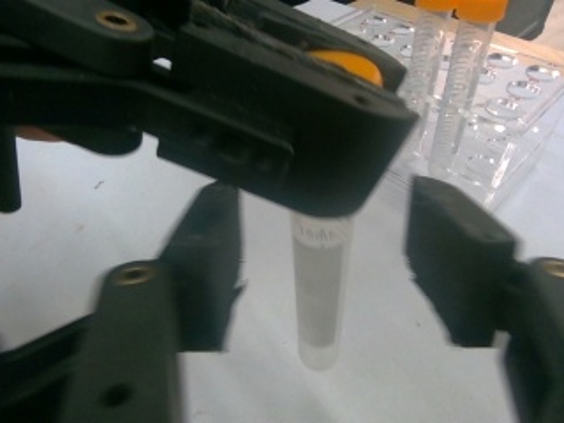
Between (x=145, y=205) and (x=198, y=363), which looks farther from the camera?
(x=145, y=205)

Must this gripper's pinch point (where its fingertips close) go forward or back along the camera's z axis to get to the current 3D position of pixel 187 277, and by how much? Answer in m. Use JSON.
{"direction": "back", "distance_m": 0.037}

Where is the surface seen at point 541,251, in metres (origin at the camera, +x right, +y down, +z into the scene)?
(0.150, 0.023, 0.214)

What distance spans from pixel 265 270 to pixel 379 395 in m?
0.089

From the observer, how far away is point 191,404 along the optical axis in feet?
0.578

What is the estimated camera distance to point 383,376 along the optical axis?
0.176 meters

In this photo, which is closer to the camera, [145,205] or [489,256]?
[489,256]

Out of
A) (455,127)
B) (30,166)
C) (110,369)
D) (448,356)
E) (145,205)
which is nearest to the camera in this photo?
(110,369)

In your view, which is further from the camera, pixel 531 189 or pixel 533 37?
pixel 533 37

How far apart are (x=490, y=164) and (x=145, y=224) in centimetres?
21.0

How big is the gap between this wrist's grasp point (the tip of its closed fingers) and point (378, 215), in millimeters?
139

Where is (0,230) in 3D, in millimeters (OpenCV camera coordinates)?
(-186, 12, 260)

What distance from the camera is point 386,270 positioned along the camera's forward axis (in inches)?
8.45

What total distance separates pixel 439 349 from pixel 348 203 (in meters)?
0.151

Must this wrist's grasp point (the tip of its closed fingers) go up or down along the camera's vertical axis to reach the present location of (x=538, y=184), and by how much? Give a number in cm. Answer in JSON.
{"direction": "up", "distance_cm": 2.5}

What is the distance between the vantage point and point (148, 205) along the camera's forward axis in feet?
0.871

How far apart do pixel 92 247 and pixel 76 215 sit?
0.035 metres

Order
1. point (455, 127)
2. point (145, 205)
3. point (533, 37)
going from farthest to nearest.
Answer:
point (533, 37), point (145, 205), point (455, 127)

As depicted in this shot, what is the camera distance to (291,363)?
0.605 ft

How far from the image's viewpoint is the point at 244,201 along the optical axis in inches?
10.32

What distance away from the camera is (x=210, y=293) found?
75 mm

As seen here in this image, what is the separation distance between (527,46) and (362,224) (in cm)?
35.3

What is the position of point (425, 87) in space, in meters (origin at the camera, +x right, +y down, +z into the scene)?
(0.080, -0.070, 0.211)

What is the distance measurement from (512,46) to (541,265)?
1.503 feet

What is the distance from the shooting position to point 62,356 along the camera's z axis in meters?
0.062

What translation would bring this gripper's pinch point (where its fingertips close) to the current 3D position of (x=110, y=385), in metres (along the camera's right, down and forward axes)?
(-0.036, 0.016, -0.062)

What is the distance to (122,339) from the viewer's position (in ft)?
0.187
